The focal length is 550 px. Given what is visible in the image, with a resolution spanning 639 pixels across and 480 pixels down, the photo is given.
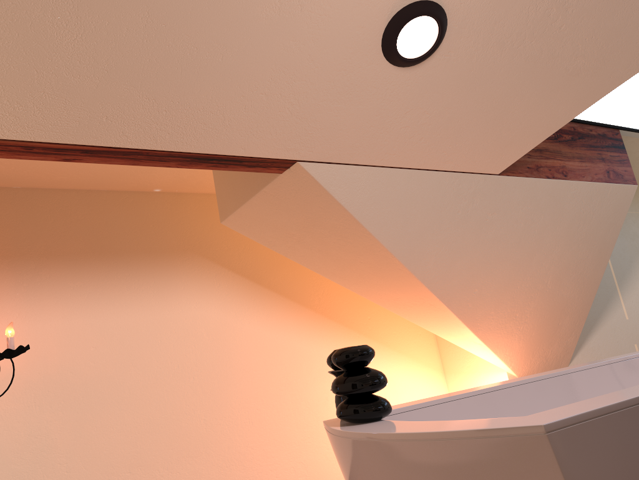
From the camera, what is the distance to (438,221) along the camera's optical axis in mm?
2516

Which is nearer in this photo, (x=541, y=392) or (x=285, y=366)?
(x=541, y=392)

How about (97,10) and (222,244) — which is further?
(222,244)

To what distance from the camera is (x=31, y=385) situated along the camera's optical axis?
101 inches

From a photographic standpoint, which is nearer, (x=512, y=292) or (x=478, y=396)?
(x=478, y=396)

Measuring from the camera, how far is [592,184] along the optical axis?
3004 millimetres

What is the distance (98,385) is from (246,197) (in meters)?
1.22

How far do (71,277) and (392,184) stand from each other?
1.68 meters

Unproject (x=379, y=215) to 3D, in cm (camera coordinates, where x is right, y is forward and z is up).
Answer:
(25, 233, 19)

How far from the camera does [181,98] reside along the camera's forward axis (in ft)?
5.47

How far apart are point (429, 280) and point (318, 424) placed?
1.20 metres

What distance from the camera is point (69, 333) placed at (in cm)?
271

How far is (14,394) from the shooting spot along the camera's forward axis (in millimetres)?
2534

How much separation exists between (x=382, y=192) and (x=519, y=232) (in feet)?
3.16

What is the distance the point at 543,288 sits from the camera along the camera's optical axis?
124 inches

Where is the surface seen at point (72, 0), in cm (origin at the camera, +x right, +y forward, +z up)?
(-61, 137, 64)

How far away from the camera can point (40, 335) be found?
2647 mm

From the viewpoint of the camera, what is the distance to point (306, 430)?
10.6 ft

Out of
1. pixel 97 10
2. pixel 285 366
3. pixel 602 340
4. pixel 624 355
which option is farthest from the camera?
pixel 602 340

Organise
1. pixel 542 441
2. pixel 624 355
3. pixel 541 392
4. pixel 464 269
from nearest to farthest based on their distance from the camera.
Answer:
1. pixel 542 441
2. pixel 541 392
3. pixel 624 355
4. pixel 464 269

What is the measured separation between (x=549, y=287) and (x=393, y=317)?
102 cm

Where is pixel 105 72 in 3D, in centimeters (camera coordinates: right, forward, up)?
(-59, 152, 52)

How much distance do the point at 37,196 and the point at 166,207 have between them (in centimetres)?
65
